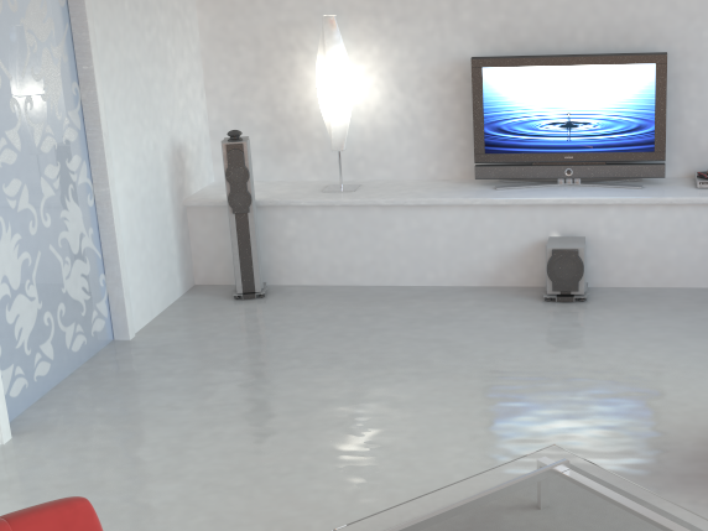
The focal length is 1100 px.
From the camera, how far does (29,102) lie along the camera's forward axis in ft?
20.3

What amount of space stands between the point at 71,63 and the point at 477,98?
2.75 meters

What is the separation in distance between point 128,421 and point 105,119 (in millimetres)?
1964

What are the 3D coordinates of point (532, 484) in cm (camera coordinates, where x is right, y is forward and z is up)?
(70, 427, -86)

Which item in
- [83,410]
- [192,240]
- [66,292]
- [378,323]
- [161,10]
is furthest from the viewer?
[192,240]

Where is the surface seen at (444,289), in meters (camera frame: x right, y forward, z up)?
(0.65, 7.76, -0.17)

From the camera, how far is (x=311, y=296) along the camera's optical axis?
780 cm

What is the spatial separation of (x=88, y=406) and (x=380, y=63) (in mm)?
3390

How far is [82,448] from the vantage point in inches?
222

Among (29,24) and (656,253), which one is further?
(656,253)

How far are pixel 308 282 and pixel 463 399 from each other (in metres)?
2.45

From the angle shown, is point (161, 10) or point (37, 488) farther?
point (161, 10)

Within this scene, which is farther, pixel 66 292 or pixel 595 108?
pixel 595 108

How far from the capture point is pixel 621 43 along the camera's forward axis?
25.1 ft

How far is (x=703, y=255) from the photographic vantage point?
289 inches

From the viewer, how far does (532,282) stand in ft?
25.2

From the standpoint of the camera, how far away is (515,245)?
7.62 metres

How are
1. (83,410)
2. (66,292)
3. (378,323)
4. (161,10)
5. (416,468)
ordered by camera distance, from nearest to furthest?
(416,468) < (83,410) < (66,292) < (378,323) < (161,10)

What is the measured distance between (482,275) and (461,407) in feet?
6.97

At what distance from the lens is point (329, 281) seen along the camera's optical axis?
8013mm

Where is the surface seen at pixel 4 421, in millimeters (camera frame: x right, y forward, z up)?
(-1763, 5750, -792)

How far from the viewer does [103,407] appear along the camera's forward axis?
6.12m

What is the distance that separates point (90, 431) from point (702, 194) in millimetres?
4185
